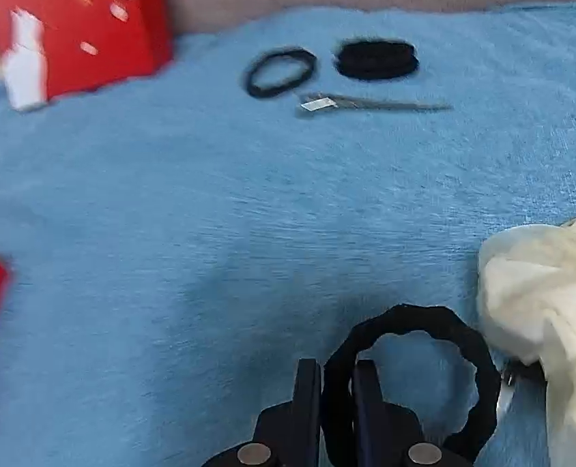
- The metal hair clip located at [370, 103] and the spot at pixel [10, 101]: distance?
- Around 48.0 cm.
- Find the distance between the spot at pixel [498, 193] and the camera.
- Around 16.5 cm.
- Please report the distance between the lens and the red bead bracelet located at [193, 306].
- Not found.
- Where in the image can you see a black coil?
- [376, 59]
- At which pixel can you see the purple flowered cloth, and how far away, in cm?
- Not in view.
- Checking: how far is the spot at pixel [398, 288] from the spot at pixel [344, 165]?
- Around 7.3 cm.
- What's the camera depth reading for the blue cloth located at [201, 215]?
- Around 20.6 cm.
